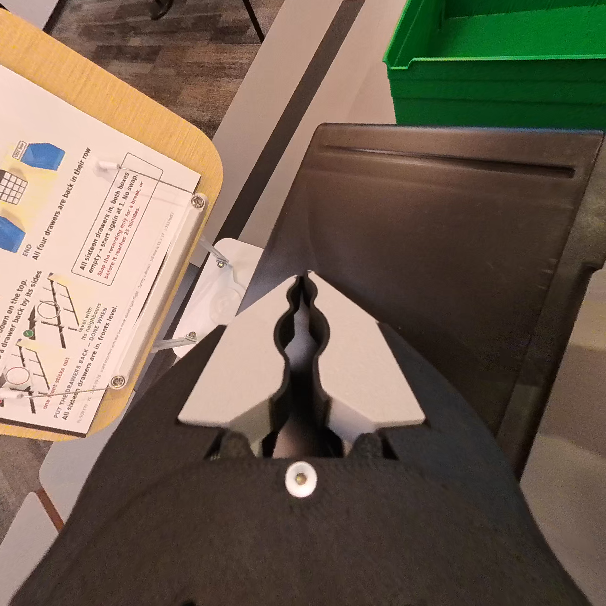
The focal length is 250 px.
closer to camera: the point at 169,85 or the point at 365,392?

The point at 365,392.

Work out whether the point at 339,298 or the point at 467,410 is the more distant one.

The point at 339,298.

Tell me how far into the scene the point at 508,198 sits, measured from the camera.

Roughly 0.118 m.

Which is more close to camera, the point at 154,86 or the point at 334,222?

The point at 334,222.

